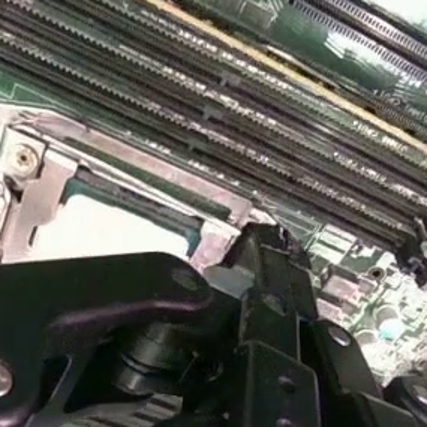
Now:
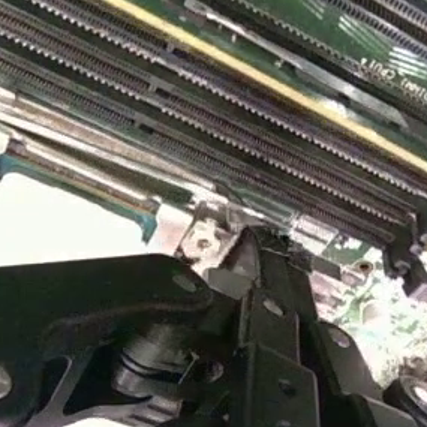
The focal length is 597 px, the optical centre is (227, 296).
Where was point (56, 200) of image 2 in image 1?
[113, 219]
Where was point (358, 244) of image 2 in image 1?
[372, 252]
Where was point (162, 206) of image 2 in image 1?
[206, 222]
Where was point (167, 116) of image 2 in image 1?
[213, 142]
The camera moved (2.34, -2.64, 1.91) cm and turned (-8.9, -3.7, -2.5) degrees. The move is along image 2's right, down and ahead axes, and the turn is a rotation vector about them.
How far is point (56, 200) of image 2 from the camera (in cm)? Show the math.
In image 1: (113, 219)
Lens distortion: small
Without the rotation = (113, 219) rotated by (8.9, 3.7, 2.5) degrees = (155, 119)
Disparity in x = 155 − 56 = 99 px
Pixels from centre = 155 − 227 = -72 px
Depth = (focal length × move right − pixels from centre × move ahead) ÷ disparity = (597 × 2.34 − (-72) × 1.91) ÷ 99 = (1396.98 − (-137.52)) ÷ 99 = 1534.5 ÷ 99 = 15.5 cm
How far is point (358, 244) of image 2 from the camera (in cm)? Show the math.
In image 1: (372, 252)
Lens distortion: small
Without the rotation = (372, 252) rotated by (8.9, 3.7, 2.5) degrees = (421, 163)
Disparity in y = 163 − 244 = -81 px
Pixels from centre = 163 − 296 = -133 px
Depth = (focal length × move down − pixels from centre × move ahead) ÷ disparity = (597 × (-2.64) − (-133) × 1.91) ÷ (-81) = (-1576.08 − (-254.03)) ÷ (-81) = -1322.05 ÷ (-81) = 16.3 cm
